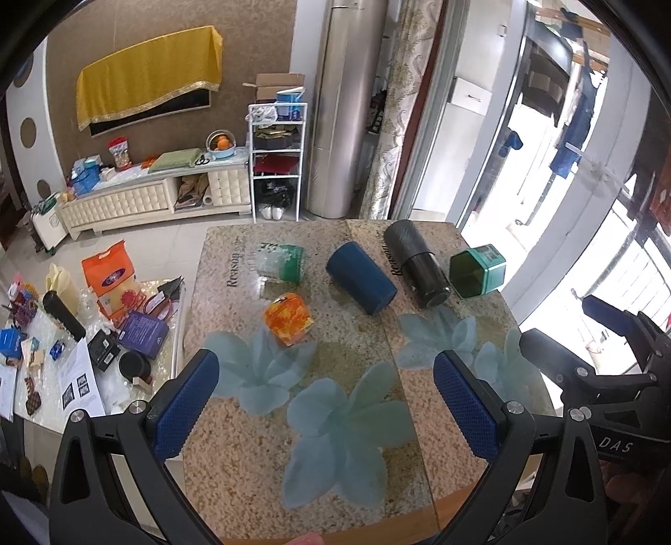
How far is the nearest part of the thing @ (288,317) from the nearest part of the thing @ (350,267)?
9.4 cm

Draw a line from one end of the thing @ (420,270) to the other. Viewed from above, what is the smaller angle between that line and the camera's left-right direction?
71 degrees

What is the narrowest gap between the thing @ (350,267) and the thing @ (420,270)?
5.2 cm

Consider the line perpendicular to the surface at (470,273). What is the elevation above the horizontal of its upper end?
3 degrees

